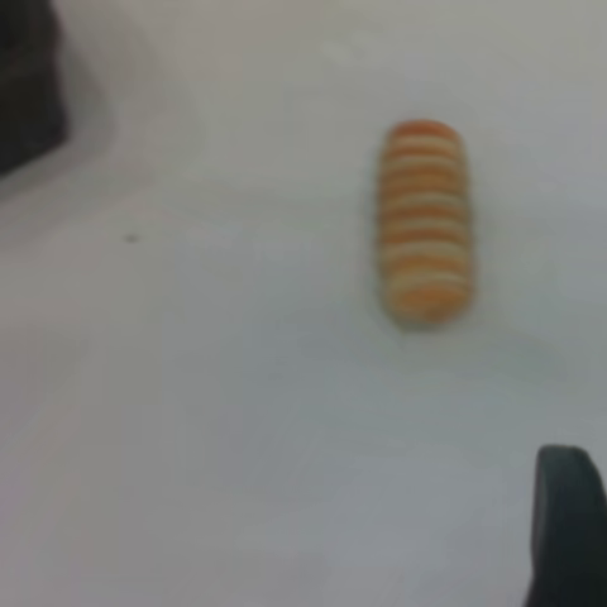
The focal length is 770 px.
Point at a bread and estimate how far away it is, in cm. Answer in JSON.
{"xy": [425, 218], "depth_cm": 48.3}
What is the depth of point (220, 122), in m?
0.577
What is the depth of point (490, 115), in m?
0.578
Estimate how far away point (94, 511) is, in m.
0.444
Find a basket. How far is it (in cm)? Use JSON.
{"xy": [27, 90], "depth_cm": 51.1}
